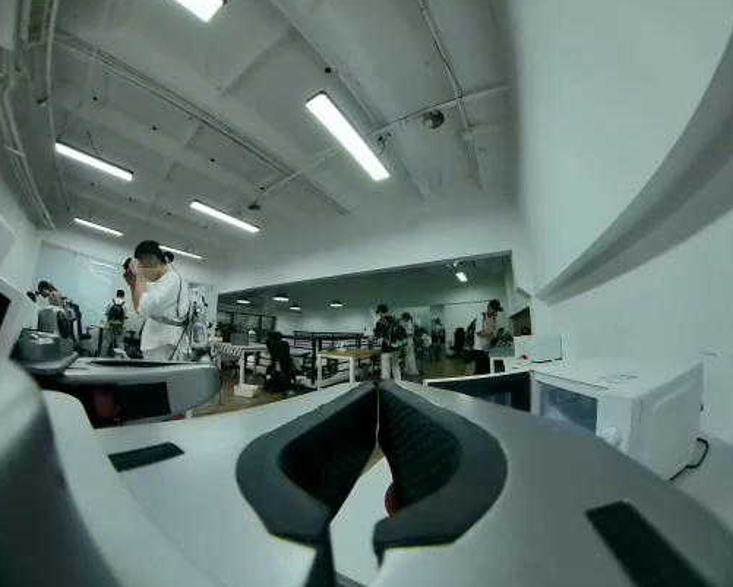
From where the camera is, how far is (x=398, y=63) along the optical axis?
131.4cm

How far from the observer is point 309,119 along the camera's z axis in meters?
2.045

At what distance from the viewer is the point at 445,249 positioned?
2.970 metres

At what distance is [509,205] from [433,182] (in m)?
1.123

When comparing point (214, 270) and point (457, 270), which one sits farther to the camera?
point (214, 270)

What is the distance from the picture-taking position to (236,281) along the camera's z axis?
5.986 m

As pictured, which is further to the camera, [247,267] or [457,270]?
[247,267]

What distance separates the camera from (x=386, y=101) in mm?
1712

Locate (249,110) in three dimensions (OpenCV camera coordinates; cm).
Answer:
(-134.9, -199.0, 185.7)

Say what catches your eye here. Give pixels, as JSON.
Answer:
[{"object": "microwave", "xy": [628, 412]}]

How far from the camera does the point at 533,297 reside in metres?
2.261

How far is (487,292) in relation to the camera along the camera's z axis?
15.017 feet

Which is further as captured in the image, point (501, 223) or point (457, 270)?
point (457, 270)

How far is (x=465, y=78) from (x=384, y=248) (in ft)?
8.387

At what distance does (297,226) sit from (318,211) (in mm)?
796

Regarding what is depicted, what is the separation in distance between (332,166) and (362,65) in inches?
59.04

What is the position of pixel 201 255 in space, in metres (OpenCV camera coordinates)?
(-4.594, -0.958, 5.376)

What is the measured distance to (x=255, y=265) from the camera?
5484 millimetres
